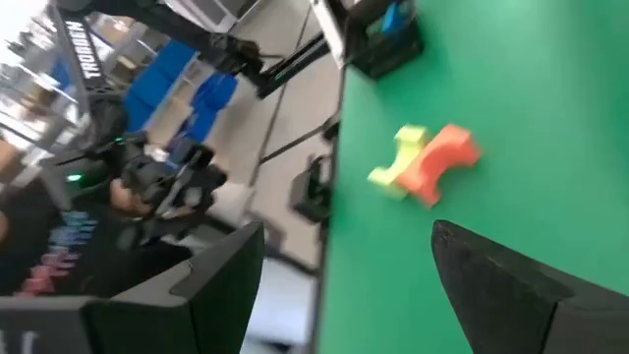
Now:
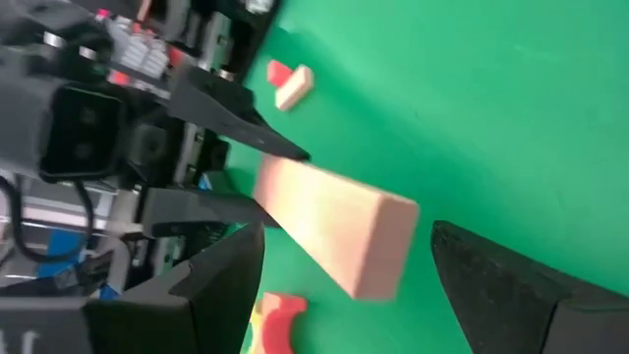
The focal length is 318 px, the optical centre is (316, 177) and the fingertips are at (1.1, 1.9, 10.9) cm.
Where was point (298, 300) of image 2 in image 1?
[473, 149]
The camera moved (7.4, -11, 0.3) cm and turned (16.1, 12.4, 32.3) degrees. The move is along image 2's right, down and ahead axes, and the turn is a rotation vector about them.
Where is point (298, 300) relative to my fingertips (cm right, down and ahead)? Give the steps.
Same point in image 1: (473, 149)
Lens distortion: small
Corrected for the turn = (473, 149) rotated by (-16.1, -12.4, -32.3) degrees = (384, 178)
Parallax in y = 178 − 300 = -122 px
Pixels from centre = 178 − 177 = 1 px
Depth = (focal length × move down − pixels from centre × move ahead) / parallax = (318 × (-11) − 1 × 0.3) / (-122) = (-3498 − 0.3) / (-122) = -3498.3 / (-122) = 28.7 cm
Right of the camera = (x − centre x) × depth / focal length = (298 − 316) × 28.7 / 318 = -1.6 cm
Down from the camera = (y − centre y) × depth / focal length = (300 − 177) × 28.7 / 318 = 11.1 cm
From the fingertips = (right, down, depth) − fingertips = (-1.6, 11.1, 28.7) − (1.1, 1.9, 10.9) = (-2.7, 9.2, 17.8) cm
Between the fingers? no
